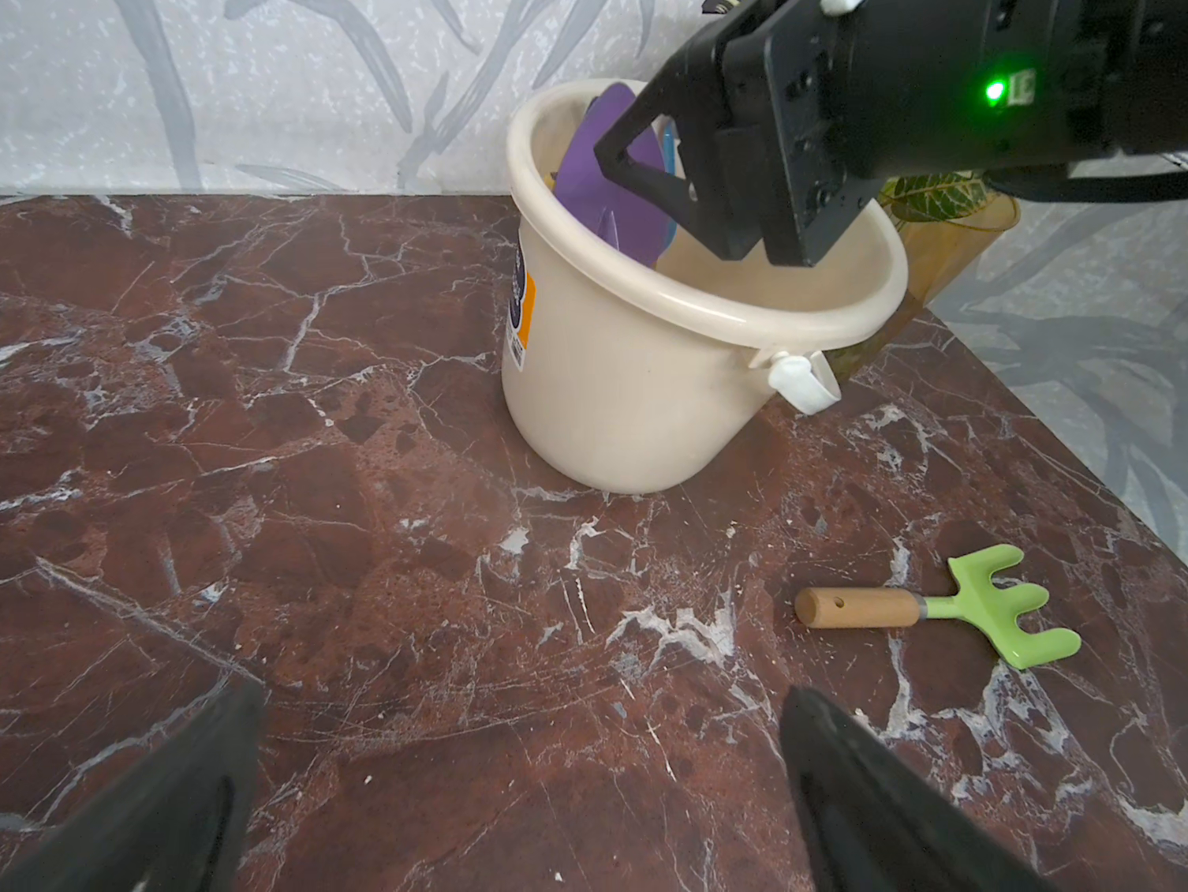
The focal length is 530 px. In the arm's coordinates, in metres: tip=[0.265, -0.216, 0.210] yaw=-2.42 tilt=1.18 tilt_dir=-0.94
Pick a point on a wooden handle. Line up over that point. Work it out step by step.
Wooden handle: pixel (827, 607)
Spot straight below the gripper: (423, 824)
Gap right in the picture ≈ 0.234 m
Gap up in the picture ≈ 0.103 m
Picture right, in the arm's axes = (cos(yaw), sin(yaw)) = (cos(-2.42), sin(-2.42)) = (-0.751, -0.661)
Picture up, in the arm's axes = (-sin(yaw), cos(yaw)) = (0.661, -0.751)
Move = gap right × picture right + gap up × picture up = 0.234 × (-0.751, -0.661) + 0.103 × (0.661, -0.751) = (-0.108, -0.232) m
Target = tip + move = (0.265, -0.216) + (-0.108, -0.232) = (0.157, -0.448) m
Length of the move = √((-0.108)² + (-0.232)²) = 0.256 m
Lined up before the move (within 0.02 m)? 0.256 ≥ 0.02, so no
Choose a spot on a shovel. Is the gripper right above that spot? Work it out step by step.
Shovel: pixel (989, 607)
Spot straight below the gripper: (423, 824)
Gap right in the picture ≈ 0.378 m
Gap up in the picture ≈ 0.119 m
Picture right, in the arm's axes = (cos(yaw), sin(yaw)) = (cos(-2.42), sin(-2.42)) = (-0.751, -0.661)
Picture up, in the arm's axes = (-sin(yaw), cos(yaw)) = (0.661, -0.751)
Move = gap right × picture right + gap up × picture up = 0.378 × (-0.751, -0.661) + 0.119 × (0.661, -0.751) = (-0.205, -0.339) m
Target = tip + move = (0.265, -0.216) + (-0.205, -0.339) = (0.060, -0.555) m
Length of the move = √((-0.205)² + (-0.339)²) = 0.396 m
Lined up (within 0.02 m)? 0.396 ≥ 0.02, so no
